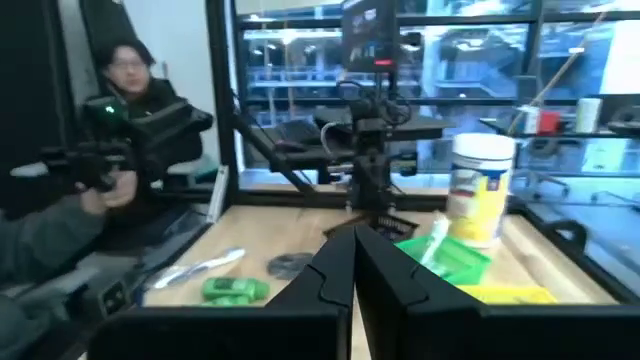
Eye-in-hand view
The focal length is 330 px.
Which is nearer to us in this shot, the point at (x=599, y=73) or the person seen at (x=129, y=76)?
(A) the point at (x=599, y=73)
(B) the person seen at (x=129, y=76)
(B) the person seen at (x=129, y=76)
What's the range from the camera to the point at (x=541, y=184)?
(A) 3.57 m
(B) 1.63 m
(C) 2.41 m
(A) 3.57 m
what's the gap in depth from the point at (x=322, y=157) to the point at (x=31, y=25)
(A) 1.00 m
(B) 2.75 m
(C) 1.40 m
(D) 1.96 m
(A) 1.00 m
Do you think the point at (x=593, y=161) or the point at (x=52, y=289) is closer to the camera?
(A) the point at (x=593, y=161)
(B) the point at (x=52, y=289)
(B) the point at (x=52, y=289)
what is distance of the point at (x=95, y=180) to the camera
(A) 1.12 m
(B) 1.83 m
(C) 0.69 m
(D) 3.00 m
(C) 0.69 m
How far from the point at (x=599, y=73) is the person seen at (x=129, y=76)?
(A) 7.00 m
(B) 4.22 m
(B) 4.22 m
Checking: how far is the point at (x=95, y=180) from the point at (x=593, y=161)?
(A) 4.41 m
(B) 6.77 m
(A) 4.41 m
